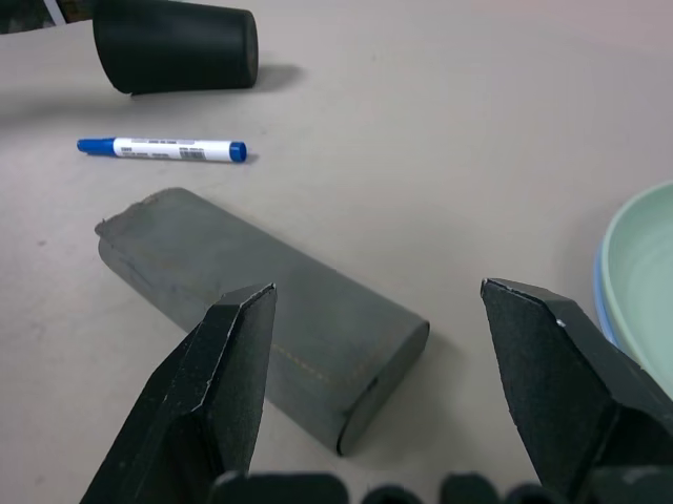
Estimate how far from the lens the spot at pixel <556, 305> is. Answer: 7.2cm
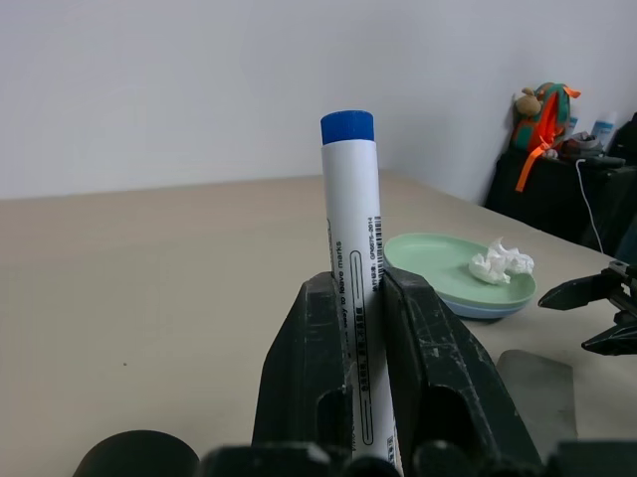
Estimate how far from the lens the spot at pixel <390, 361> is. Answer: 8.3cm
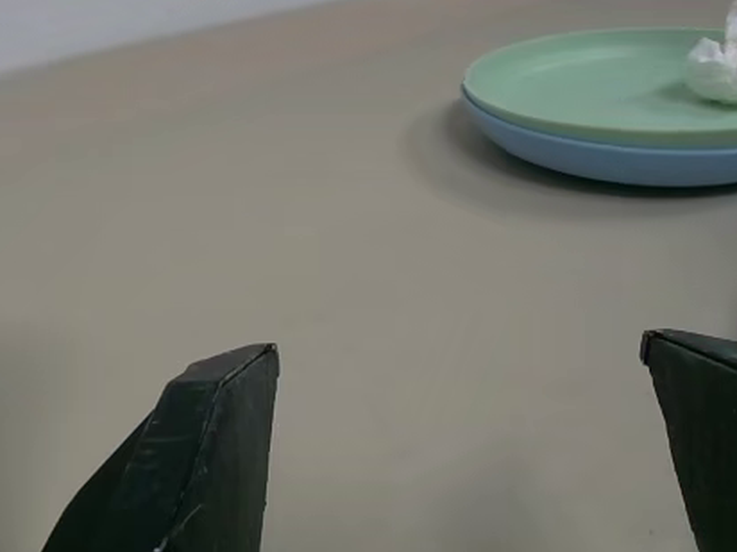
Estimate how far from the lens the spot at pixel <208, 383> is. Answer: 7.9cm
